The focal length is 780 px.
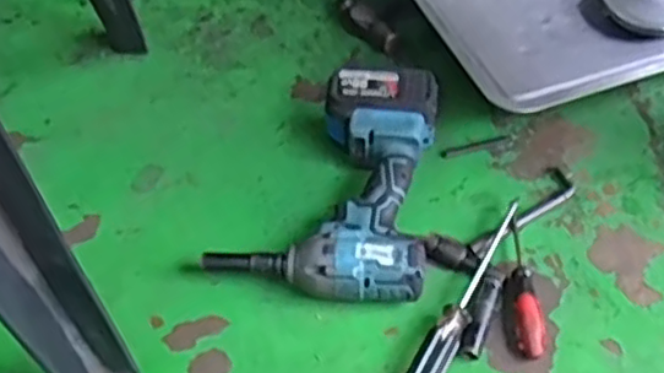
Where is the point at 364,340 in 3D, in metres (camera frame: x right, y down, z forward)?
(0.029, 0.140, 0.708)

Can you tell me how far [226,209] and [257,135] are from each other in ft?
0.336

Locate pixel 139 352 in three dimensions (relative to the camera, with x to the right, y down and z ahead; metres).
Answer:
(-0.174, 0.150, 0.707)

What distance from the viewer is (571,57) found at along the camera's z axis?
921mm

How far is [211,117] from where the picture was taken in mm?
881

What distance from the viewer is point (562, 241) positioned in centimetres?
76.6

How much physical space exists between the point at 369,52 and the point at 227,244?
0.308m

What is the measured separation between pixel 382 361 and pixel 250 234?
190mm

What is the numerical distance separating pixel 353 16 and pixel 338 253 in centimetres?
35.9

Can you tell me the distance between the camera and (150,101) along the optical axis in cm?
89.9

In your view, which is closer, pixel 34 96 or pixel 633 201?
pixel 633 201

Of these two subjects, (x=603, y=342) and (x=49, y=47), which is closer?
(x=603, y=342)

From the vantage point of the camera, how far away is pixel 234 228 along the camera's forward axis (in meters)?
0.792

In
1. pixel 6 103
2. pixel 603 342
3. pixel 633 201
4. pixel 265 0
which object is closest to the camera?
pixel 603 342

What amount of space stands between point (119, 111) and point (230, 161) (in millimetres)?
150

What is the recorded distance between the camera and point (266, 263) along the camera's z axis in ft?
2.364

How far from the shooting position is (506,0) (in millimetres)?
963

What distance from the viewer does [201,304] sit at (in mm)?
738

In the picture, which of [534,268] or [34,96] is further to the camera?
[34,96]

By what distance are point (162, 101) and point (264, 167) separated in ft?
0.508

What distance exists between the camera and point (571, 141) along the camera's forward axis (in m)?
0.836

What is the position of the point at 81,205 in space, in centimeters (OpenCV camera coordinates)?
(-25.8, 2.0, 81.2)

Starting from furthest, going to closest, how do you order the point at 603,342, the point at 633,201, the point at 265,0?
the point at 265,0
the point at 633,201
the point at 603,342
